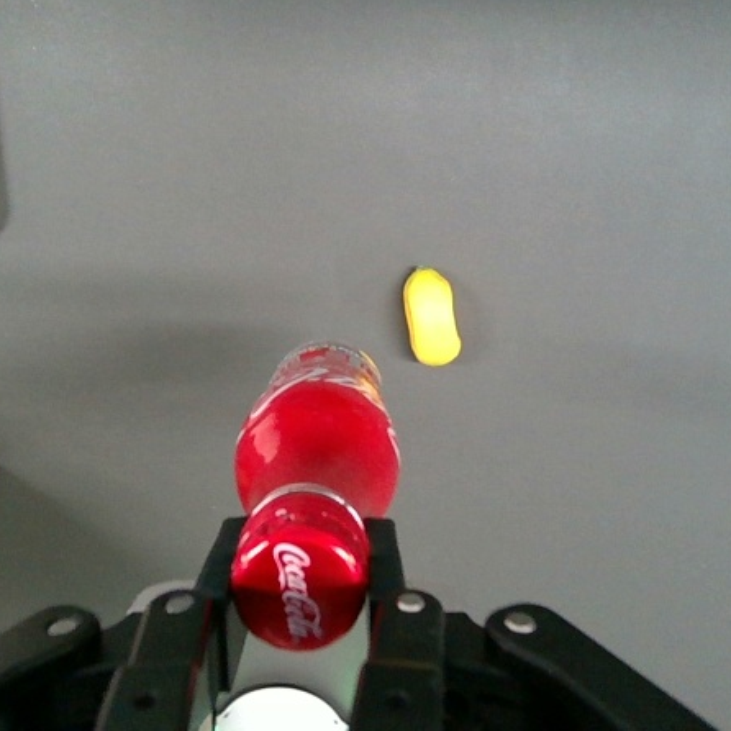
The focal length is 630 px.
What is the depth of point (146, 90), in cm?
50.9
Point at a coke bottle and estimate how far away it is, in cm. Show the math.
Position in the image: (317, 453)
Edges: (240, 494), (391, 498)
Apparent span = √((391 - 240)² + (498 - 494)²) = 151 px
True span ≈ 4.2 cm
Depth = focal length × true span / apparent span = 630 × 4.2 / 151 = 17.5 cm
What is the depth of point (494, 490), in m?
0.62
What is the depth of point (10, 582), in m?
0.66
